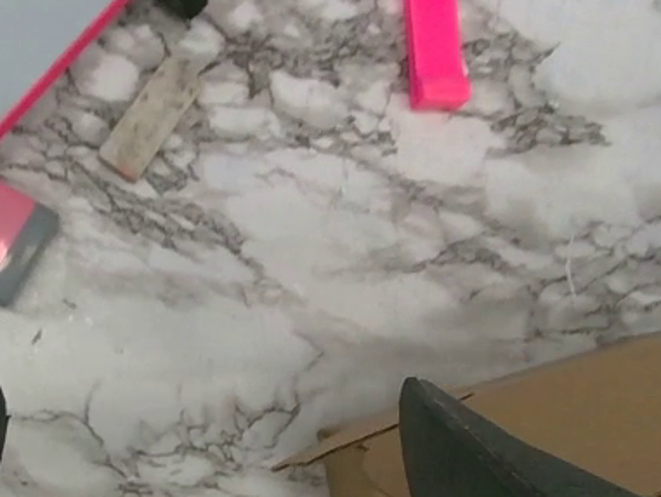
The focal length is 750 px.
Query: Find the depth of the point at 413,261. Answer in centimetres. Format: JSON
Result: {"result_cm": 36.9}
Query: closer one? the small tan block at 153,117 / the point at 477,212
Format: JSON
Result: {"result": "small tan block at 153,117"}
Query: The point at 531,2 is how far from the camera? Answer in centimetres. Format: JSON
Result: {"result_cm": 40.7}
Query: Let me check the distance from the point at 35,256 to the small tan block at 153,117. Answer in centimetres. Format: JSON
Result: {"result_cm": 7.7}
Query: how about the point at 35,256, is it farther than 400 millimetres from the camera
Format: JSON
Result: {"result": false}
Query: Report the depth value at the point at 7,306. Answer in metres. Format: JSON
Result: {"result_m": 0.282}
